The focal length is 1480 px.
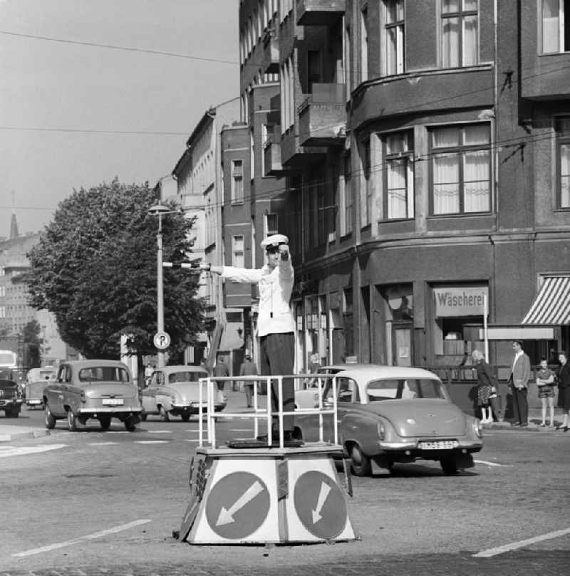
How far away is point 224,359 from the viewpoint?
78.0 m

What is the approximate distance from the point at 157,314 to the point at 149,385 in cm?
2058

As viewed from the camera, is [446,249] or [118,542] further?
[446,249]

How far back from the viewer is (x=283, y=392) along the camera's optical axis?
12594 mm

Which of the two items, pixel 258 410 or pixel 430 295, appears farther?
pixel 430 295

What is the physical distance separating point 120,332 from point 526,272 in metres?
31.6

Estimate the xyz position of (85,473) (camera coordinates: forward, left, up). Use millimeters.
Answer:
(21219, 2859, -2650)

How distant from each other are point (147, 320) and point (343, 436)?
4833 cm

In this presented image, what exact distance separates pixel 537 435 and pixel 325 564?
66.6 ft

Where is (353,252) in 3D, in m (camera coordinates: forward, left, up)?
(43.78, -2.01, 1.05)

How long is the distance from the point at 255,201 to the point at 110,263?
7.65 metres

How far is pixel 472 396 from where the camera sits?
36.4 meters

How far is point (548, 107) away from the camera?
126 ft

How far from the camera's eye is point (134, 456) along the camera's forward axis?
24641mm

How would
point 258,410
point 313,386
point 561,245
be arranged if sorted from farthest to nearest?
point 561,245
point 313,386
point 258,410

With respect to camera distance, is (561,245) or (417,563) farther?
(561,245)

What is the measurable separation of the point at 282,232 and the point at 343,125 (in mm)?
15136

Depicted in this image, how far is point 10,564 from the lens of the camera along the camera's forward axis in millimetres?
11164

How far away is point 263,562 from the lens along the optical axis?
36.3 ft

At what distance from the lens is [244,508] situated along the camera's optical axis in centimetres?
1209

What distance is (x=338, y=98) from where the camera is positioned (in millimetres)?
45438

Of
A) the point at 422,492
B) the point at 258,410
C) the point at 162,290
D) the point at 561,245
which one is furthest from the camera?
the point at 162,290

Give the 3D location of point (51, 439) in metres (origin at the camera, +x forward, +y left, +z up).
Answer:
(31.62, 4.97, -3.24)
